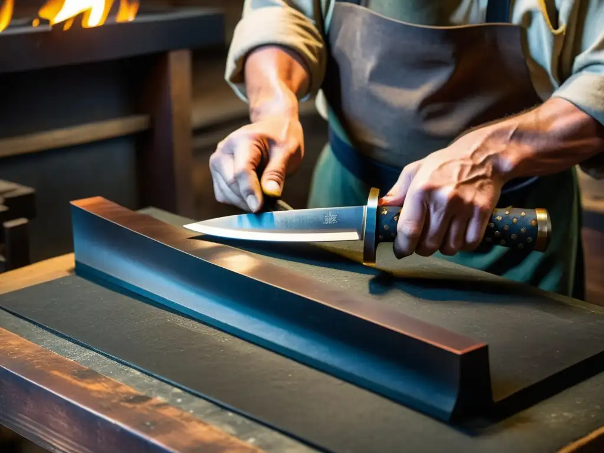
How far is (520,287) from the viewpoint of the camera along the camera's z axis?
1.20 meters

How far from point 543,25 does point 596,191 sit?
1523 mm

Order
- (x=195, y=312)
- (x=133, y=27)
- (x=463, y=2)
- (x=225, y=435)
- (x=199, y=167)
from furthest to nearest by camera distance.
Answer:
1. (x=199, y=167)
2. (x=133, y=27)
3. (x=463, y=2)
4. (x=195, y=312)
5. (x=225, y=435)

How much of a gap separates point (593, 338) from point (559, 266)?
0.46m

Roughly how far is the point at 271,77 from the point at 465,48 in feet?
1.23

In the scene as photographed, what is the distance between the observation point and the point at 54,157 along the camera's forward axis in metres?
2.16

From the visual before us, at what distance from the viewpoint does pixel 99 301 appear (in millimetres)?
1167

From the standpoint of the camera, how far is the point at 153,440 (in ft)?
2.71

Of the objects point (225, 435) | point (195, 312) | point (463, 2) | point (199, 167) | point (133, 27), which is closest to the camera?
point (225, 435)

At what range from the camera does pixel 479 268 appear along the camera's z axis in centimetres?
149

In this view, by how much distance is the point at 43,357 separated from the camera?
1001mm

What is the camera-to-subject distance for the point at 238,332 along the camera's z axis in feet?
3.46

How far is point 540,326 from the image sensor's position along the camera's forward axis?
1.07m

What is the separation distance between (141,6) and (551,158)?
1.45m

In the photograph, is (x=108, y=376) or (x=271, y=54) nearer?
(x=108, y=376)

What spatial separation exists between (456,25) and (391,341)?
76 centimetres

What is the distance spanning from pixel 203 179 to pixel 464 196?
5.69 ft

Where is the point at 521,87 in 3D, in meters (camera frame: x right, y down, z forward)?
(0.40, -0.25, 1.43)

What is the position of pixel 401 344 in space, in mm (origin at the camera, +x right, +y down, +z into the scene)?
(113, 134, 891)

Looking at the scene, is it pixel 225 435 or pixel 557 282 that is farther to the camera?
pixel 557 282

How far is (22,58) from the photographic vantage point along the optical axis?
1870 millimetres

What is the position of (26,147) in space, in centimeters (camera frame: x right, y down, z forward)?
(-72, -21, 204)

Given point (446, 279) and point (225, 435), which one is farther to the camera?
point (446, 279)
